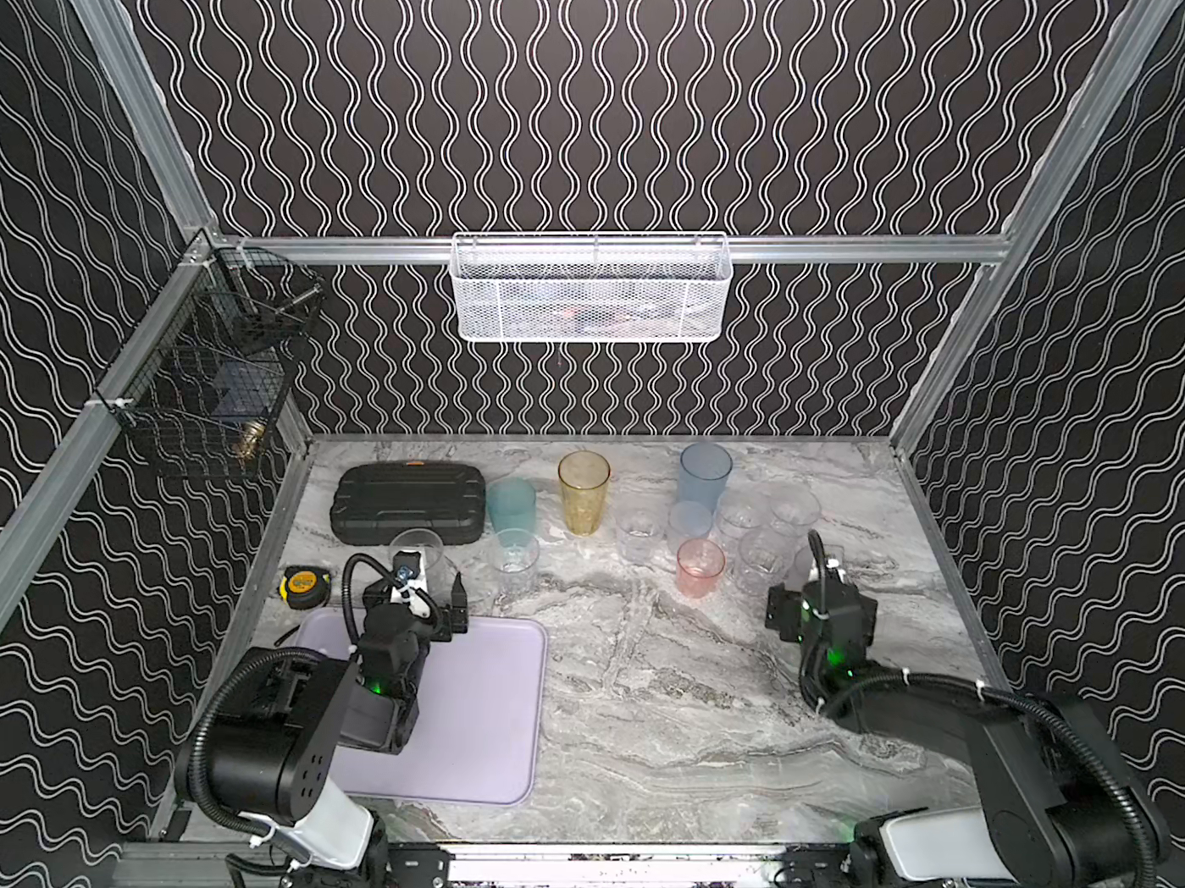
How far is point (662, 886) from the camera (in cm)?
77.3
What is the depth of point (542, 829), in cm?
80.1
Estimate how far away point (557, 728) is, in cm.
88.0
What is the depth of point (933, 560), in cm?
105.9
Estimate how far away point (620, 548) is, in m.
1.039
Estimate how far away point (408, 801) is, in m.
0.821
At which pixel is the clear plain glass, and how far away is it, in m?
(641, 523), 1.075 m
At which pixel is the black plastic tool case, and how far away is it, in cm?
(445, 504), 102.5 cm
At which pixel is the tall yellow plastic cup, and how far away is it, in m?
(584, 486), 0.975 m
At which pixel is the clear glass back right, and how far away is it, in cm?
(794, 507), 107.0 cm
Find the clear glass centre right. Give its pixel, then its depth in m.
(744, 521), 1.085 m
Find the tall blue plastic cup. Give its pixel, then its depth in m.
(705, 468), 0.983 m
